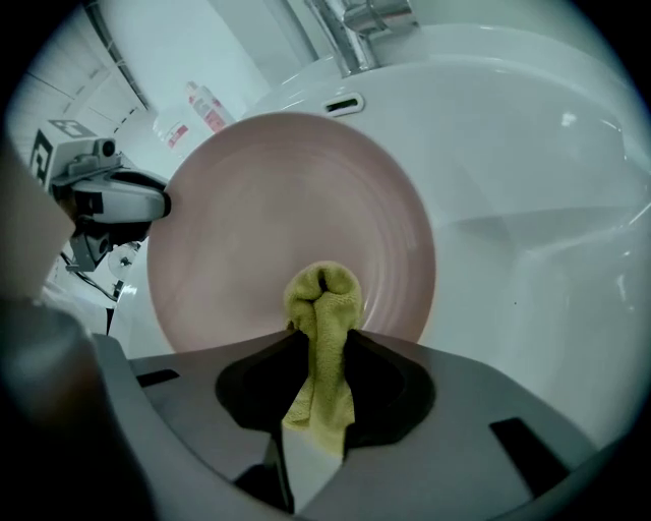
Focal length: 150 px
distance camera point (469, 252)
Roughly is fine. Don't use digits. Eleven centimetres.
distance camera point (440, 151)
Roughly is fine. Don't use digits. Nine centimetres.
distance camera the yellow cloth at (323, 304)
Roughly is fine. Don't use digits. Nine centimetres.
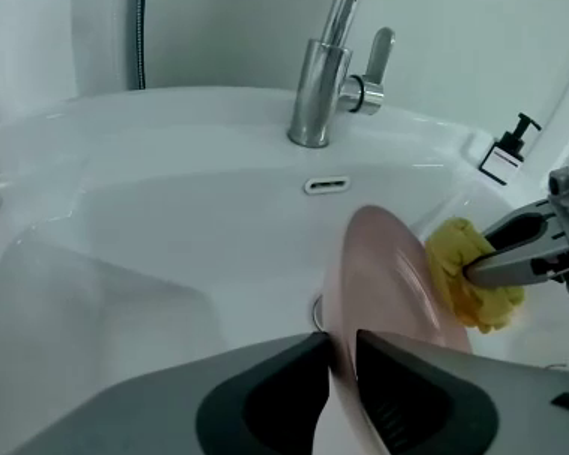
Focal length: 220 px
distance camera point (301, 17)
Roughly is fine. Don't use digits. Twenty-nine centimetres.
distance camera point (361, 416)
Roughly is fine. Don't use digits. Nine centimetres.
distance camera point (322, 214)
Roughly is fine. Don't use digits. Twenty-five centimetres.
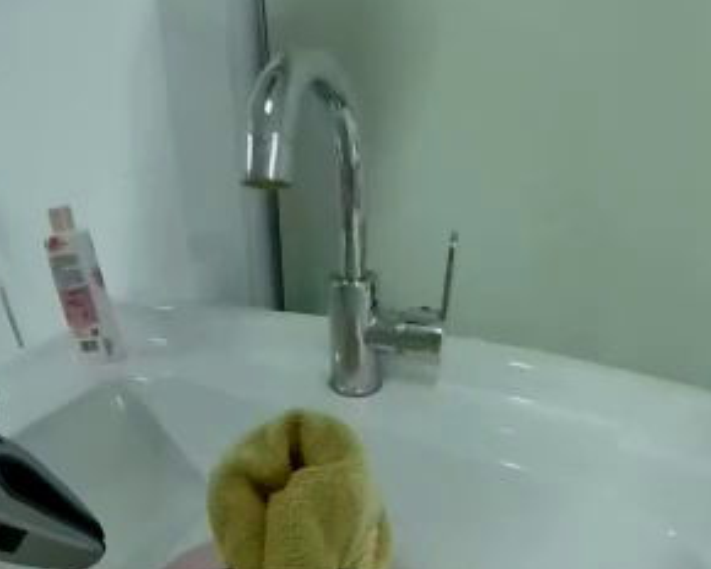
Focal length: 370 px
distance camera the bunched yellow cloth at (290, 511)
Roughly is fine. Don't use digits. Eight centimetres.
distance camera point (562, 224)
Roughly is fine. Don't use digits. Forty-one centimetres.
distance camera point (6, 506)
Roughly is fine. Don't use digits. Twelve centimetres.
